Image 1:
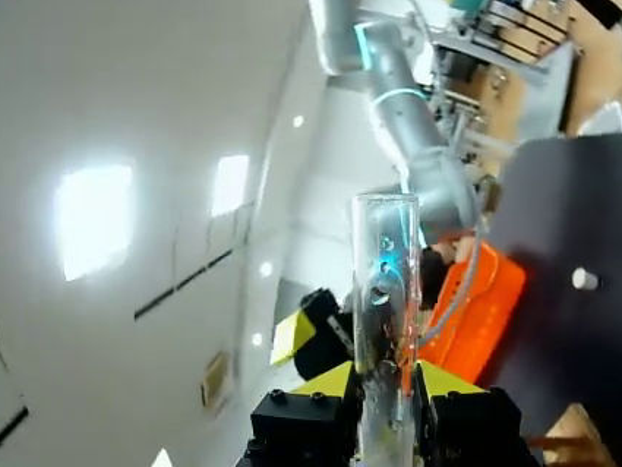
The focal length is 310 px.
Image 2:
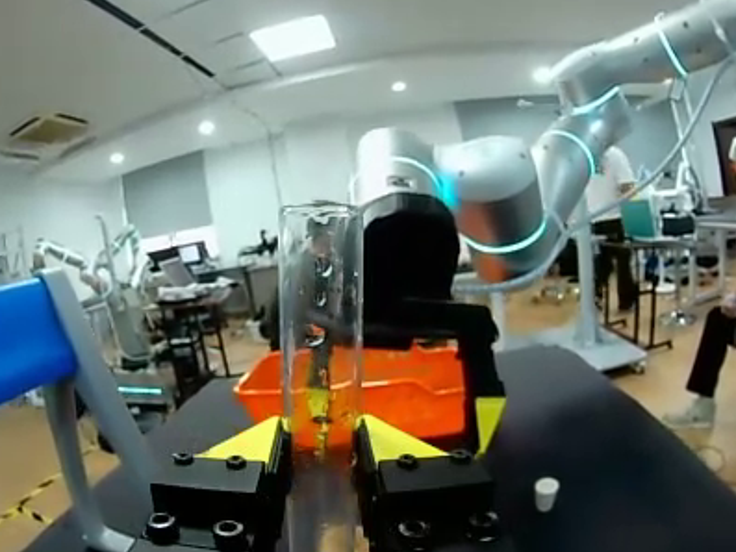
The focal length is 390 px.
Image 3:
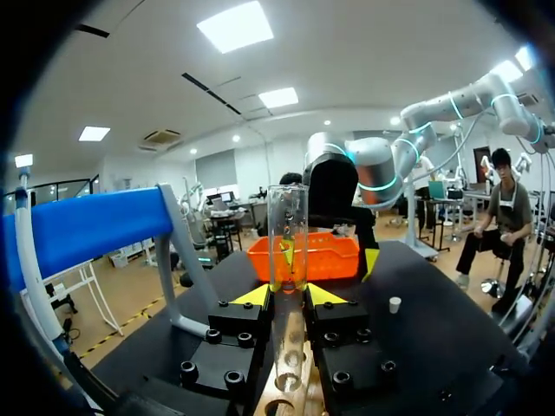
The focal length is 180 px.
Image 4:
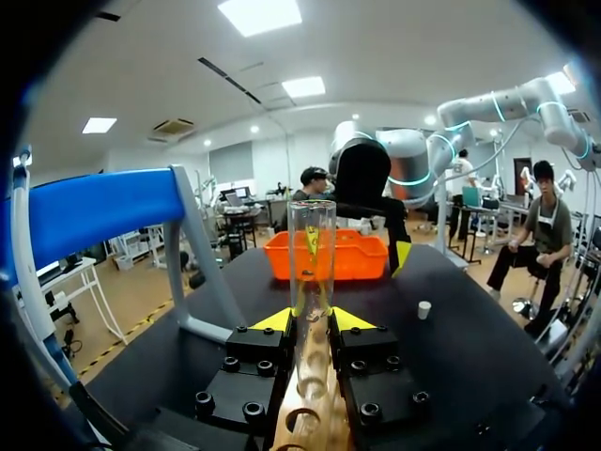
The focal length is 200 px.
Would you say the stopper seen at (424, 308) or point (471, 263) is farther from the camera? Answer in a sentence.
The more distant is point (471, 263).
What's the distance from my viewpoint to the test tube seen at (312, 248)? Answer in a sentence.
It's 8cm away.
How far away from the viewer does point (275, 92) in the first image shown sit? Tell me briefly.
Depth: 361cm.
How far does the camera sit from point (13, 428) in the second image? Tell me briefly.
Maybe 183cm.
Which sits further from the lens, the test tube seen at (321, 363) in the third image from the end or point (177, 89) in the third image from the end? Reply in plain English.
Looks like point (177, 89) in the third image from the end.
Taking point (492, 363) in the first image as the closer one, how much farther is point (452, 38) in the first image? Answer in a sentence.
The gap is 140cm.
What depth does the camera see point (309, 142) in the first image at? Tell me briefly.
Roughly 533cm.
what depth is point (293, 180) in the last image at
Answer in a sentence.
That's 523cm.
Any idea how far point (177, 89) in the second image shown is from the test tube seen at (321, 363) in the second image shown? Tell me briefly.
Straight line: 398cm.
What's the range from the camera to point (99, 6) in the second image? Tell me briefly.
About 151cm from the camera.
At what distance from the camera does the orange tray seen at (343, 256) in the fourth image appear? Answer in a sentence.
It's roughly 43cm from the lens.
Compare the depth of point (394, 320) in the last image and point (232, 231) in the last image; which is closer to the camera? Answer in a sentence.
Point (394, 320) in the last image is nearer.
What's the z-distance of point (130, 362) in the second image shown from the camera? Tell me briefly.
Estimated at 236cm.
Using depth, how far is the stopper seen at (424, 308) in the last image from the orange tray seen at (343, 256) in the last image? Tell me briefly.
roughly 21cm
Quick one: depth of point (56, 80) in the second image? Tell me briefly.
208cm from the camera.
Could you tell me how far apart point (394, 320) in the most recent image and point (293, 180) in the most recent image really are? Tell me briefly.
Around 522cm, point to point.
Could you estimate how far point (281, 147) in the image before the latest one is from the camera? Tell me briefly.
Looks like 513cm.
